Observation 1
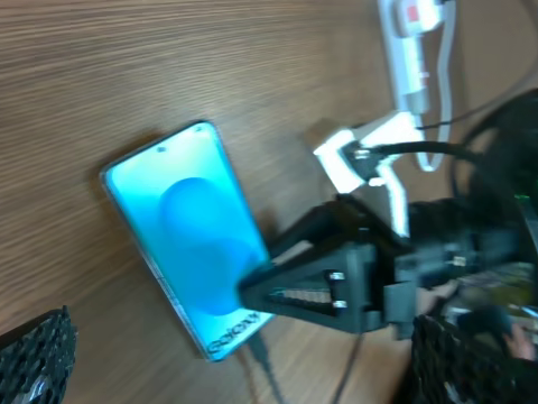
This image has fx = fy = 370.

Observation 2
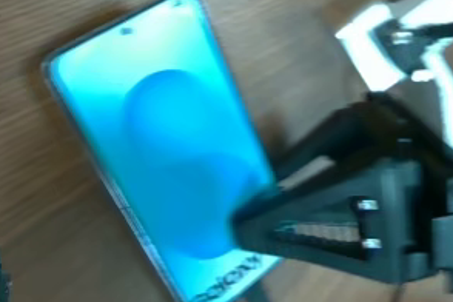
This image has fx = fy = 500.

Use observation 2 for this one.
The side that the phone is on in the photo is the left.
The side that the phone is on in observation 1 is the left.
